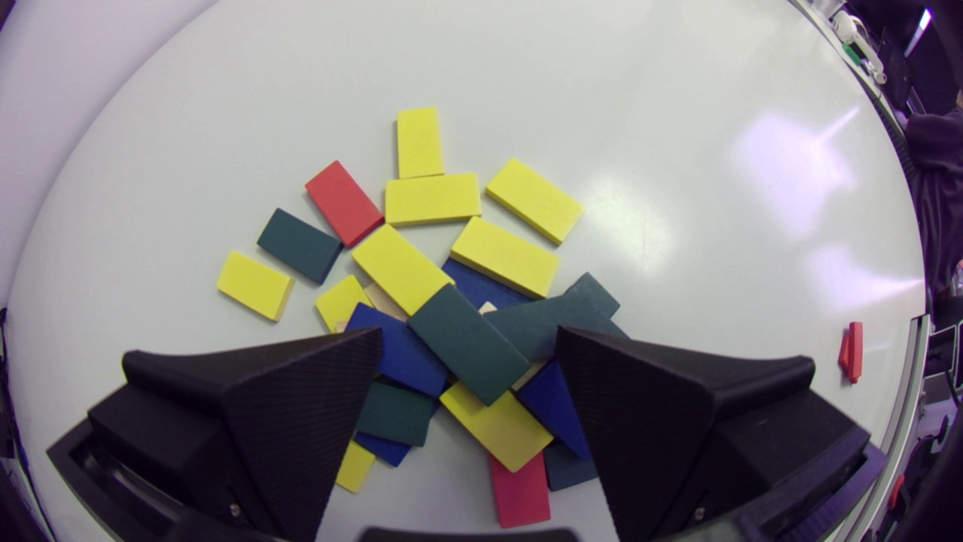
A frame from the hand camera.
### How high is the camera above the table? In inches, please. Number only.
5.5

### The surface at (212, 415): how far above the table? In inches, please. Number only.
3.6

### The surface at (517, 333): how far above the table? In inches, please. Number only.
0.6

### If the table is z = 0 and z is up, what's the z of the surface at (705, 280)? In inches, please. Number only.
0.0

